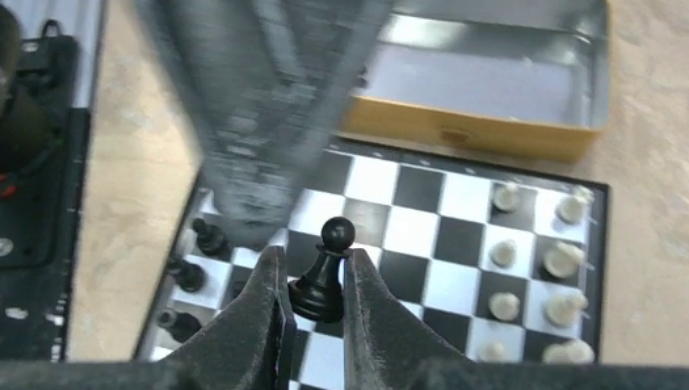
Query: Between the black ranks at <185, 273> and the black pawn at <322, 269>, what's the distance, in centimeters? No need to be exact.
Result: 27 centimeters
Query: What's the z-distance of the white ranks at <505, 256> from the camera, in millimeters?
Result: 369 millimeters
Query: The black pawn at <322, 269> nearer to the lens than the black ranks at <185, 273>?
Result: yes
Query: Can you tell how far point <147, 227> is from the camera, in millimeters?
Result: 409 millimeters
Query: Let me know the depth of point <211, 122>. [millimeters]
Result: 111 millimeters
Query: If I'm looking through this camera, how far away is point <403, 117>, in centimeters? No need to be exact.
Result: 39 centimeters
